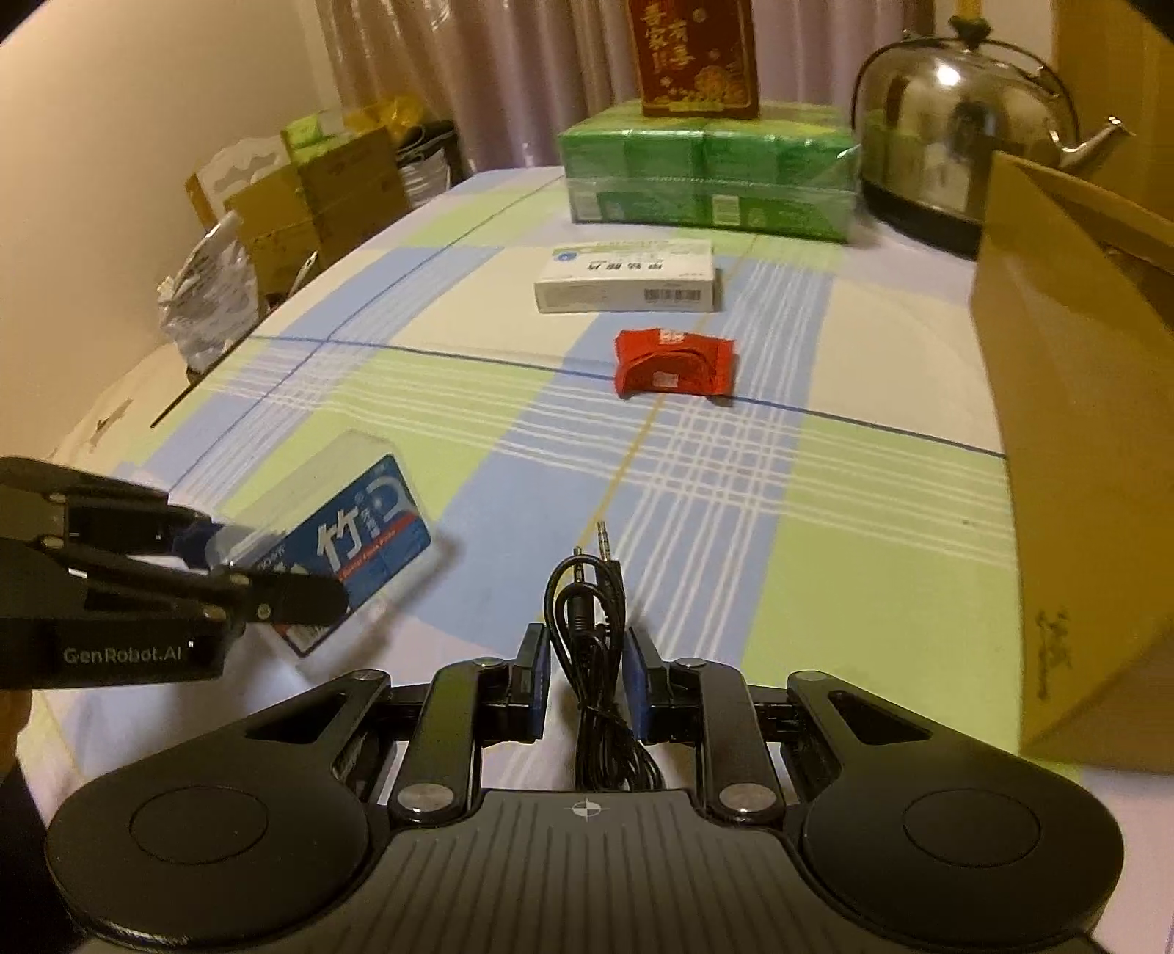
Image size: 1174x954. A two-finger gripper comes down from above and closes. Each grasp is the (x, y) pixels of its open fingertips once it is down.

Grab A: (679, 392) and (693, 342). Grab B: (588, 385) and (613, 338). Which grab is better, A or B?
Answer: A

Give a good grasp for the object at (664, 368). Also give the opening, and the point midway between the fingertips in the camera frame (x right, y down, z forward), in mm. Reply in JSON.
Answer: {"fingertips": [[600, 349], [752, 358]], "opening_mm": 87, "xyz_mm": [52, -88, 300]}

